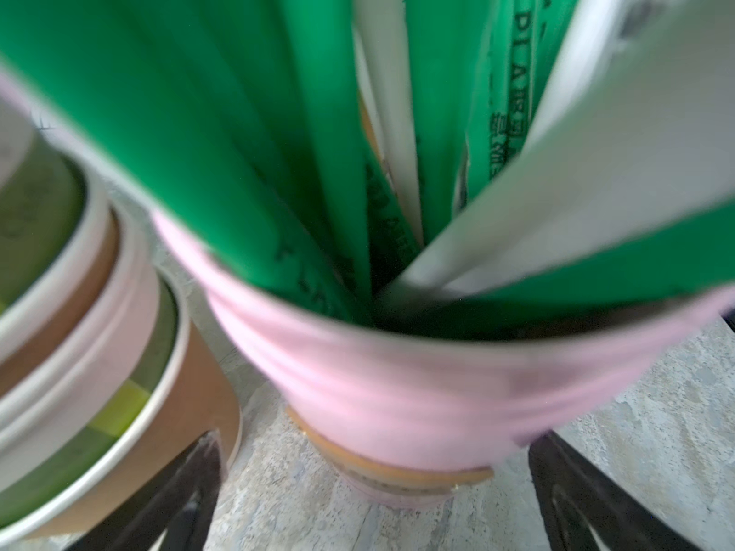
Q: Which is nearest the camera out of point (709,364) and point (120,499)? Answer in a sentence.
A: Between point (709,364) and point (120,499), the lens is nearest to point (120,499).
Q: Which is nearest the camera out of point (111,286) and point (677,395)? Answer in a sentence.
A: Between point (111,286) and point (677,395), the lens is nearest to point (111,286).
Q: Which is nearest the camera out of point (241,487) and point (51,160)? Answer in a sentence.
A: Between point (241,487) and point (51,160), the lens is nearest to point (51,160).
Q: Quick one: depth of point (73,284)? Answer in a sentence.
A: From where the picture was taken, point (73,284) is about 2.5 inches away.
